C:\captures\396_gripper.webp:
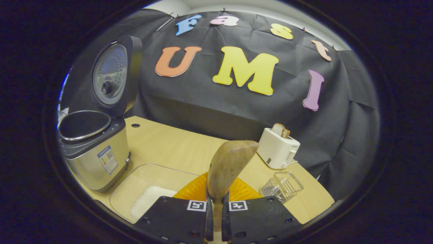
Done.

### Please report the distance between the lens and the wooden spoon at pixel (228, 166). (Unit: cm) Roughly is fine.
8 cm

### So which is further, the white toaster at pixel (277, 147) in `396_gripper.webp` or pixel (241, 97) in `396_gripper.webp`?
Pixel (241, 97) in `396_gripper.webp`

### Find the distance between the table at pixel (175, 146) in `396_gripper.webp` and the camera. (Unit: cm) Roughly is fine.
45 cm

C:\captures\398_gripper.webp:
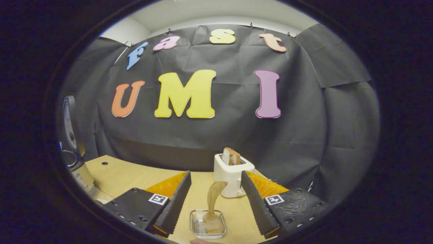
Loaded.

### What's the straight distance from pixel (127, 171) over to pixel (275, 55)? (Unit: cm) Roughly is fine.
123 cm

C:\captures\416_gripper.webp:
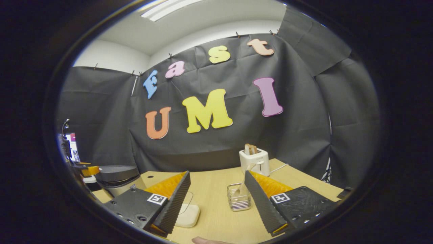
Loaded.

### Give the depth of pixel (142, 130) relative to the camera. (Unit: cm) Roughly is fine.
92 cm

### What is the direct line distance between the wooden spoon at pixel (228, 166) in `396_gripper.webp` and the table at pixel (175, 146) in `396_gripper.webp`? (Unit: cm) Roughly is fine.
41 cm

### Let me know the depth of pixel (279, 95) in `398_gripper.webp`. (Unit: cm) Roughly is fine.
51 cm

